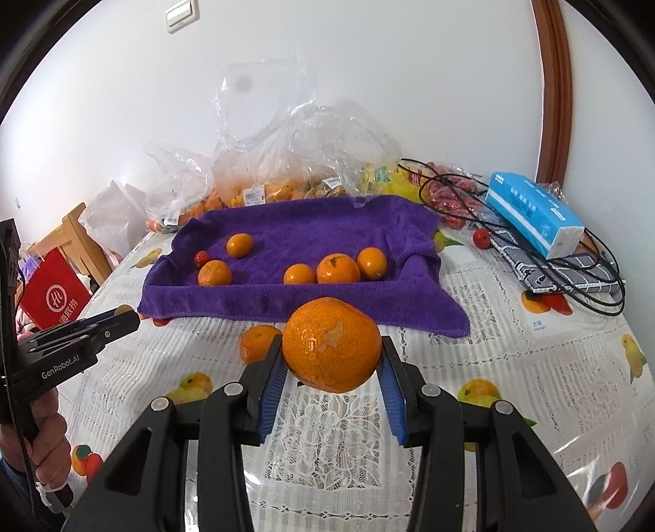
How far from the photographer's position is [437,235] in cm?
32.8

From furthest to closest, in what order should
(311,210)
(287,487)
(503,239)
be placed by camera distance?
(311,210) > (503,239) > (287,487)

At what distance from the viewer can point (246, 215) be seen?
15.87 inches

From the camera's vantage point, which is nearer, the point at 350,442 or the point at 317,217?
the point at 350,442

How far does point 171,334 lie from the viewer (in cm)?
24.7

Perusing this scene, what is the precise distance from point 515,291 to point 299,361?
0.26 m

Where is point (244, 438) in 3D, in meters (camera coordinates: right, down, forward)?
(-0.028, 0.050, 0.063)

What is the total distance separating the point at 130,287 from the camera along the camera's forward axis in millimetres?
331

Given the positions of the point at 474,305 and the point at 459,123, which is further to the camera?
the point at 459,123

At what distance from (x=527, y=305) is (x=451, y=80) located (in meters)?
0.45

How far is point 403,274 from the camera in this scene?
242mm

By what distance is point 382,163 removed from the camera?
39.3 cm

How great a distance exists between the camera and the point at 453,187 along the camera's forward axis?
36.6 centimetres

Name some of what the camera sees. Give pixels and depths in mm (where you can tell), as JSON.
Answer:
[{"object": "purple towel-lined tray", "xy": [286, 298], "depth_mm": 233}, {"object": "lace-covered worktop", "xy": [470, 310]}, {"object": "large orange mandarin", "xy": [331, 345], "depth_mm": 98}]

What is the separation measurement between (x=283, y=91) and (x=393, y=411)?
0.53m

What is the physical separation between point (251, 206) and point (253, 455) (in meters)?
0.37

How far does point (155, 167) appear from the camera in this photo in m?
0.52

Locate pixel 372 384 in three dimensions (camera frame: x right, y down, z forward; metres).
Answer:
(0.032, 0.085, 0.187)
